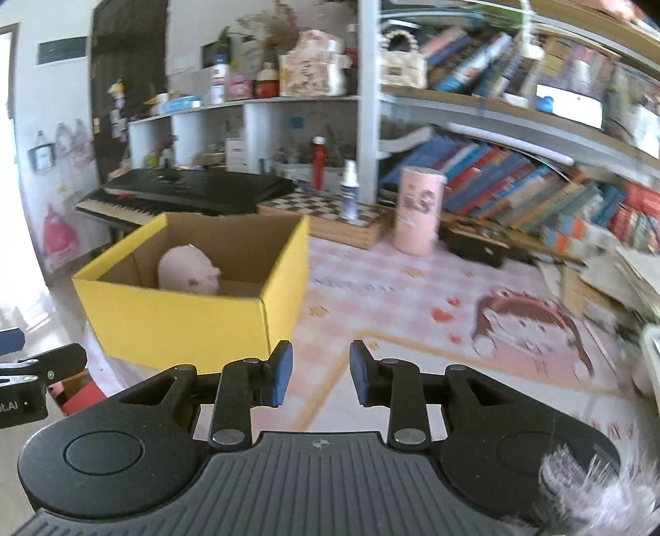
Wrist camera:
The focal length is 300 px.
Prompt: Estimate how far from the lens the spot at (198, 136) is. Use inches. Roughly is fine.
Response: 44 in

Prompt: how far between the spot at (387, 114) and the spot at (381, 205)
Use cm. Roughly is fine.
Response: 29 cm

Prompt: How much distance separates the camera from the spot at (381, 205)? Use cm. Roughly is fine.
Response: 71 cm

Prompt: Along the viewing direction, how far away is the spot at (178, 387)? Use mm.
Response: 73 mm

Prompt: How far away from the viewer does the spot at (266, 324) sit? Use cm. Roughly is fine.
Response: 25 cm

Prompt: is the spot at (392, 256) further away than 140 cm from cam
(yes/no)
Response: No

